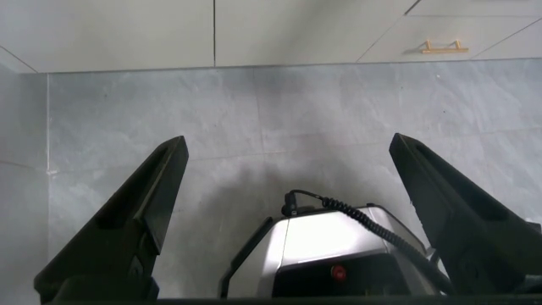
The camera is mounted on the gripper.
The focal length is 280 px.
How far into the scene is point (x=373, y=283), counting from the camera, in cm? 55.6 cm
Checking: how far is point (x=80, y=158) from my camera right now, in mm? 717 mm
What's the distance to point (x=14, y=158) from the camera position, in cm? 59.1 cm
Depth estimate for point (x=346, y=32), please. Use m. 0.660 m
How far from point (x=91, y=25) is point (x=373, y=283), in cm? 74.1 cm
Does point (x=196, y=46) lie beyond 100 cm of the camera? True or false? false
